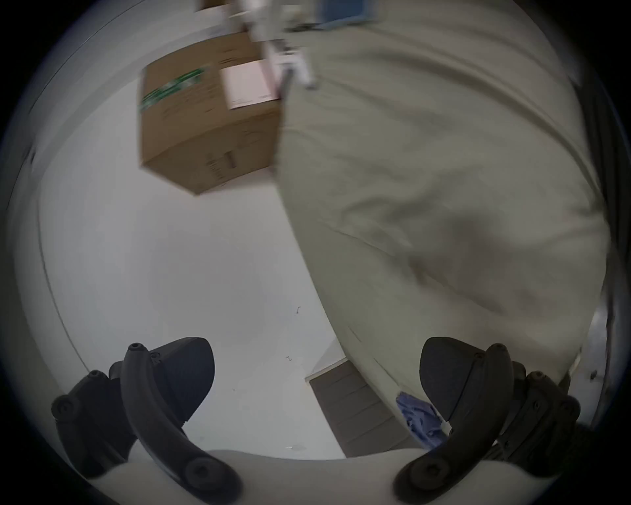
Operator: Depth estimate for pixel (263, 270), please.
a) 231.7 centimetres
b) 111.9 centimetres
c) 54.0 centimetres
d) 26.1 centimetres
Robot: b
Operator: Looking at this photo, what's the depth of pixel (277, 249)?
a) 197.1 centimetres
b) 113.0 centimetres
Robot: b
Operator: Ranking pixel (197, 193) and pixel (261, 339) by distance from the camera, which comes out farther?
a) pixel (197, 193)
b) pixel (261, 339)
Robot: b
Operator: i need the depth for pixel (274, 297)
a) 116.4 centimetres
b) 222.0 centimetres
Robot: a
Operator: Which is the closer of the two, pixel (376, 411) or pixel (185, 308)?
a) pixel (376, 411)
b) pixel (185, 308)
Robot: a
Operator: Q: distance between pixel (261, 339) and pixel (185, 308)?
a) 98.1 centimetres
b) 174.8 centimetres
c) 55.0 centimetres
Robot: c
